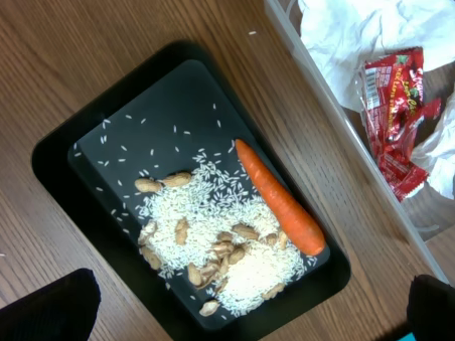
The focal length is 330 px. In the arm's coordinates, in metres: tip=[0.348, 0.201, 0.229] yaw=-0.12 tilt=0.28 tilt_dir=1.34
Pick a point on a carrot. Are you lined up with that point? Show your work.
Carrot: pixel (279, 199)
Where the gripper would land: (247, 165)
Error right in the image ~ 0.030 m
Error up in the image ~ -0.032 m
Image right, in the arm's axes = (cos(yaw), sin(yaw)) = (cos(-0.12), sin(-0.12)) = (0.993, -0.120)
Image up, in the arm's axes = (-sin(yaw), cos(yaw)) = (0.120, 0.993)
Move = error right * image right + error up * image up = 0.030 * (0.993, -0.120) + (-0.032) * (0.120, 0.993) = (0.026, -0.035) m
Goal = tip + move = (0.348, 0.201) + (0.026, -0.035) = (0.374, 0.166) m
Distance to move = sqrt(0.026**2 + (-0.035)**2) = 0.044 m
Lined up (within 0.02 m)? 0.044 >= 0.02, so no
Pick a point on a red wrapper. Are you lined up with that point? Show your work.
Red wrapper: pixel (397, 106)
Where the gripper would land: (247, 165)
Error right in the image ~ 0.133 m
Error up in the image ~ 0.057 m
Image right, in the arm's axes = (cos(yaw), sin(yaw)) = (cos(-0.12), sin(-0.12)) = (0.993, -0.120)
Image up, in the arm's axes = (-sin(yaw), cos(yaw)) = (0.120, 0.993)
Move = error right * image right + error up * image up = 0.133 * (0.993, -0.120) + 0.057 * (0.120, 0.993) = (0.139, 0.041) m
Goal = tip + move = (0.348, 0.201) + (0.139, 0.041) = (0.487, 0.242) m
Distance to move = sqrt(0.139**2 + 0.041**2) = 0.145 m
Lined up (within 0.02 m)? 0.145 >= 0.02, so no
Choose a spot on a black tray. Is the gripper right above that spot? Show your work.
Black tray: pixel (83, 141)
Where the gripper would land: (247, 165)
Error right in the image ~ -0.163 m
Error up in the image ~ 0.021 m
Image right, in the arm's axes = (cos(yaw), sin(yaw)) = (cos(-0.12), sin(-0.12)) = (0.993, -0.120)
Image up, in the arm's axes = (-sin(yaw), cos(yaw)) = (0.120, 0.993)
Move = error right * image right + error up * image up = -0.163 * (0.993, -0.120) + 0.021 * (0.120, 0.993) = (-0.159, 0.040) m
Goal = tip + move = (0.348, 0.201) + (-0.159, 0.040) = (0.189, 0.241) m
Distance to move = sqrt((-0.159)**2 + 0.040**2) = 0.164 m
Lined up (within 0.02 m)? 0.164 >= 0.02, so no
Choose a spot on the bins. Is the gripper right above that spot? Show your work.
Bins: pixel (250, 329)
Where the gripper would land: (247, 165)
Error right in the image ~ 0.004 m
Error up in the image ~ -0.177 m
Image right, in the arm's axes = (cos(yaw), sin(yaw)) = (cos(-0.12), sin(-0.12)) = (0.993, -0.120)
Image up, in the arm's axes = (-sin(yaw), cos(yaw)) = (0.120, 0.993)
Move = error right * image right + error up * image up = 0.004 * (0.993, -0.120) + (-0.177) * (0.120, 0.993) = (-0.017, -0.176) m
Goal = tip + move = (0.348, 0.201) + (-0.017, -0.176) = (0.331, 0.025) m
Distance to move = sqrt((-0.017)**2 + (-0.176)**2) = 0.177 m
Lined up (within 0.02 m)? 0.177 >= 0.02, so no
